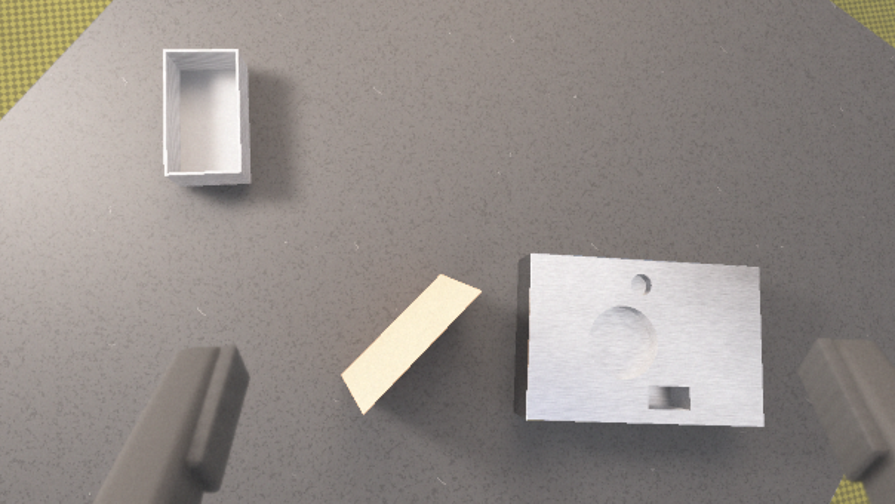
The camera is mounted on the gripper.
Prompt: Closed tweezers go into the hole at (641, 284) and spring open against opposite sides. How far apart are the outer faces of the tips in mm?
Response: 17

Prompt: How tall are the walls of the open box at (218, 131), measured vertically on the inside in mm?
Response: 34

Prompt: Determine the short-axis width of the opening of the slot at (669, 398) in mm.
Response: 17

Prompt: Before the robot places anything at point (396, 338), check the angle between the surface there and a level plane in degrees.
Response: 72

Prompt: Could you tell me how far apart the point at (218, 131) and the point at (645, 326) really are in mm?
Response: 374

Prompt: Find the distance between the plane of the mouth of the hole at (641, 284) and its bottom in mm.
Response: 11

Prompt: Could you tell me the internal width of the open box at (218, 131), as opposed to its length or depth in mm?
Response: 51

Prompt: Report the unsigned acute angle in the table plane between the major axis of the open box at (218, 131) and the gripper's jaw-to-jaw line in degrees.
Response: 86

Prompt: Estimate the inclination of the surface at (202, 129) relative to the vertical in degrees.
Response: 90

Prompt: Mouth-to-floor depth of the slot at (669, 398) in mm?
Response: 34

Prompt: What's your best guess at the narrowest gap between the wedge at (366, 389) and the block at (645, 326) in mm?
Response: 43

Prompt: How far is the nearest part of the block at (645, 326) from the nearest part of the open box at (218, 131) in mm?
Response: 225

